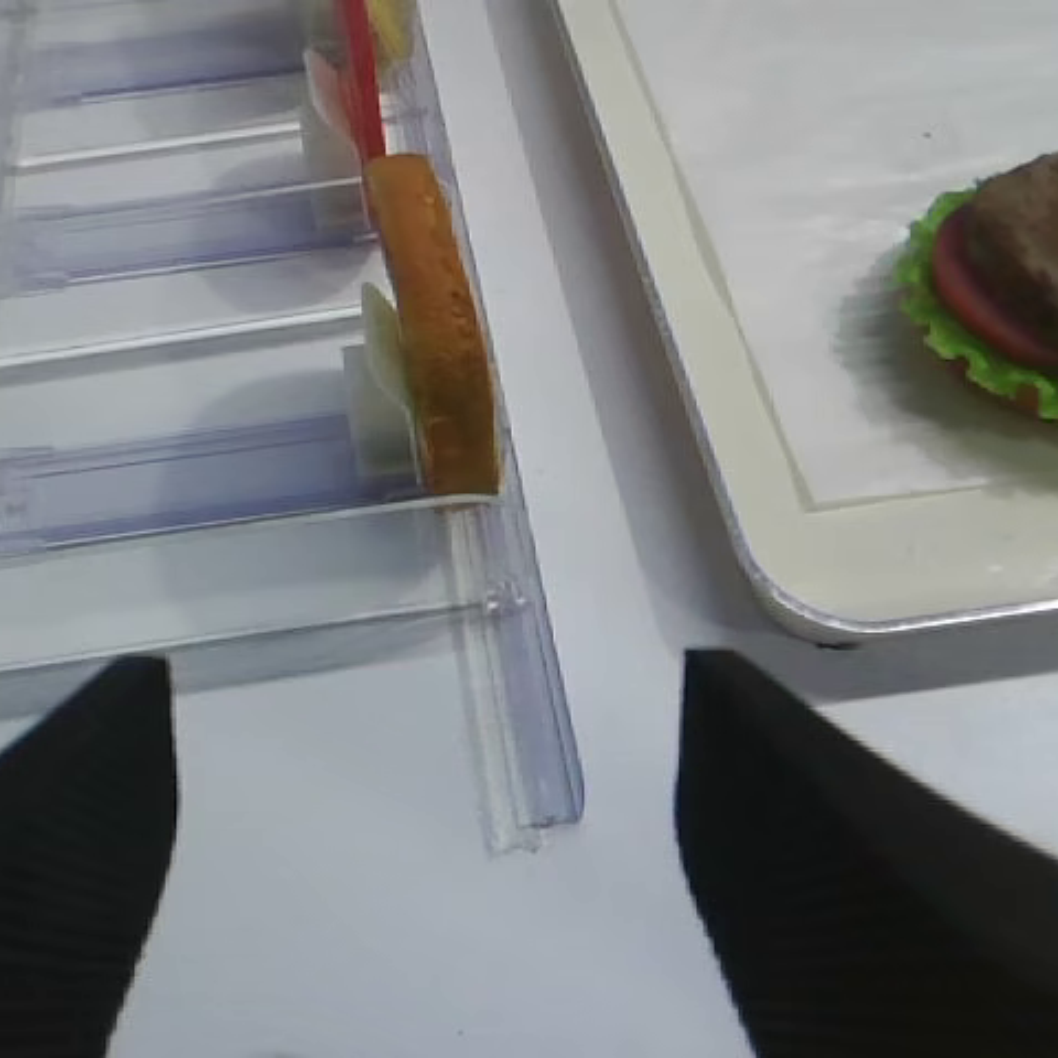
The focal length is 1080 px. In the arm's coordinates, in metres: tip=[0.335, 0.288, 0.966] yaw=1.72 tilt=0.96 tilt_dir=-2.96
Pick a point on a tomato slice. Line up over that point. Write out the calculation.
Tomato slice: pixel (968, 298)
Spot straight below the gripper: (450, 979)
Offset right in the picture ~ 0.159 m
Offset up in the picture ~ 0.178 m
Picture right, in the arm's axes = (cos(yaw), sin(yaw)) = (cos(1.72), sin(1.72)) = (-0.149, 0.989)
Picture up, in the arm's axes = (-sin(yaw), cos(yaw)) = (-0.989, -0.149)
Move = offset right * picture right + offset up * picture up = 0.159 * (-0.149, 0.989) + 0.178 * (-0.989, -0.149) = (-0.200, 0.131) m
Goal = tip + move = (0.335, 0.288) + (-0.200, 0.131) = (0.135, 0.419) m
Distance to move = sqrt((-0.200)**2 + 0.131**2) = 0.239 m
Lined up already (within 0.02 m)? 0.239 >= 0.02, so no
